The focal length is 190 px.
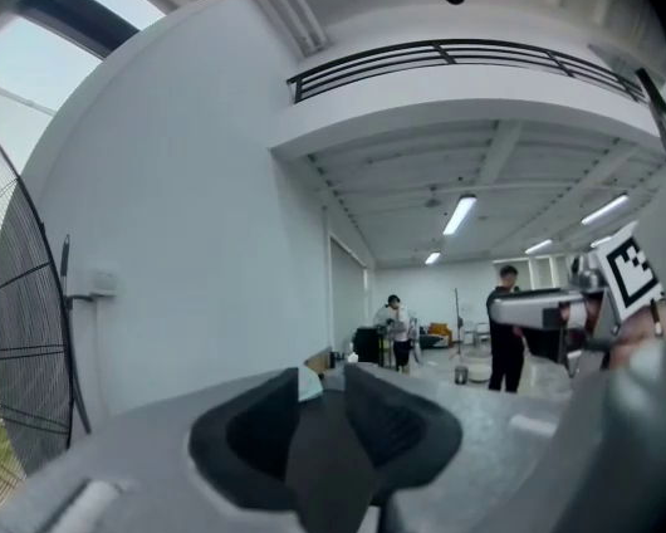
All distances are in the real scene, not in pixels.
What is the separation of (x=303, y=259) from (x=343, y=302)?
1.686 m

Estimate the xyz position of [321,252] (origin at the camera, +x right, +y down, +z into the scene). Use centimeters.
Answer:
(-12.9, -16.0, 206.5)

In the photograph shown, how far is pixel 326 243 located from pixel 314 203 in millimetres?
478

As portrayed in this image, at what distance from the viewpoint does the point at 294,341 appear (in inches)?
54.09

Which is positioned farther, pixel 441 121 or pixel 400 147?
pixel 400 147

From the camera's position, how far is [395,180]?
83.15 inches

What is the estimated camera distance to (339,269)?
314.5 cm

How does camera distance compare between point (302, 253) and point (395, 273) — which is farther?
point (395, 273)

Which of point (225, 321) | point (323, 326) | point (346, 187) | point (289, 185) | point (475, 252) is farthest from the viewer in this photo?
point (475, 252)

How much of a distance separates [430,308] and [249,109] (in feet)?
18.203

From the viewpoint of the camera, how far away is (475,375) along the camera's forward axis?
2.542 m

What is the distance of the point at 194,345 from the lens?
63.0cm

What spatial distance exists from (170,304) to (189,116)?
89.9cm

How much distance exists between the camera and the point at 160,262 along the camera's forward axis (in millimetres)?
543

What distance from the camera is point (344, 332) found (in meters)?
3.116

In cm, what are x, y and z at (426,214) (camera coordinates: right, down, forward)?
(153.0, -84.9, 290.9)

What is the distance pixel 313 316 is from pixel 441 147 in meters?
2.049

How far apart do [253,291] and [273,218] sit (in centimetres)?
55.3

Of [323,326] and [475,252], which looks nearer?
[323,326]

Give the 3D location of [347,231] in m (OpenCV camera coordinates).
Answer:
(0.245, -0.579, 3.140)

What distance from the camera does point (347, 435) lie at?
367 millimetres

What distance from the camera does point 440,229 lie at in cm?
347.5

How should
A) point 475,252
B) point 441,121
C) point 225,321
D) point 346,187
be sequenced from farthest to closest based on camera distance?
point 475,252 > point 346,187 > point 441,121 > point 225,321
